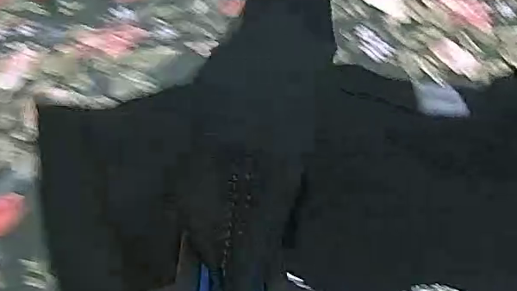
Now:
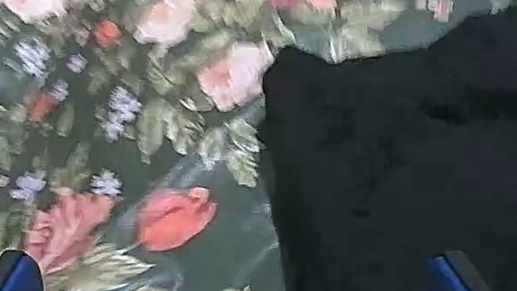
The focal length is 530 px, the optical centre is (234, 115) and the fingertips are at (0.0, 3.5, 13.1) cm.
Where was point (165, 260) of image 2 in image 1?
out of view
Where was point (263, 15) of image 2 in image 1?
[74, 66]
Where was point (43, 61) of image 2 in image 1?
out of view
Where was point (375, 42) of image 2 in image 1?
[150, 81]
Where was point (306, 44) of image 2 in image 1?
[97, 86]
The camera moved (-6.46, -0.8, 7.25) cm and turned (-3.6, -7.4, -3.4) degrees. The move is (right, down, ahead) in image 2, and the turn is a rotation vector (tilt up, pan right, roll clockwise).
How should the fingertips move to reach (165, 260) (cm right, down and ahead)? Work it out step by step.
Same point in image 1: out of view, so can't triangulate
Depth by eye ≈ 17.0 cm
Right of the camera ≈ -2.3 cm
Down from the camera ≈ 4.8 cm
From the fingertips = (right, down, depth) - fingertips = (-2.3, 4.8, 17.0) - (0.0, 3.5, 13.1) = (-2.3, 1.3, 3.9) cm
Is that point where the fingertips would close? no
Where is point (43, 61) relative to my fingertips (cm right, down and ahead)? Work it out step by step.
Same point in image 1: out of view, so can't triangulate
Depth by eye ≈ 34.2 cm
Right of the camera ≈ -13.0 cm
Down from the camera ≈ -3.7 cm
From the fingertips = (right, down, depth) - fingertips = (-13.0, -3.7, 34.2) - (0.0, 3.5, 13.1) = (-13.0, -7.2, 21.1) cm
Is that point where the fingertips would close? no
